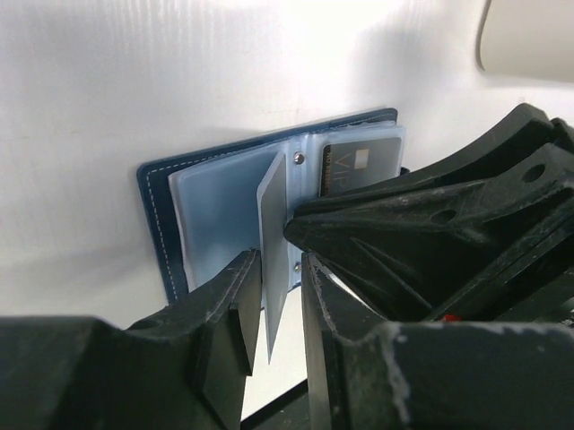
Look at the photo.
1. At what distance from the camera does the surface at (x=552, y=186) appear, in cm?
I'd say 11.0 cm.
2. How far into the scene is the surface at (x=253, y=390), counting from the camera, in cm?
Its depth is about 24.4 cm.
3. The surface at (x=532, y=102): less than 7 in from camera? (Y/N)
N
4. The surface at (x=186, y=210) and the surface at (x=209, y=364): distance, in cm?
Straight line: 9.4 cm.
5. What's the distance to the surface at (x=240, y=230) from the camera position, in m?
Close to 0.172 m.
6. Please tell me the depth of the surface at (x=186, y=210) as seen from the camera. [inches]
About 5.9 in.
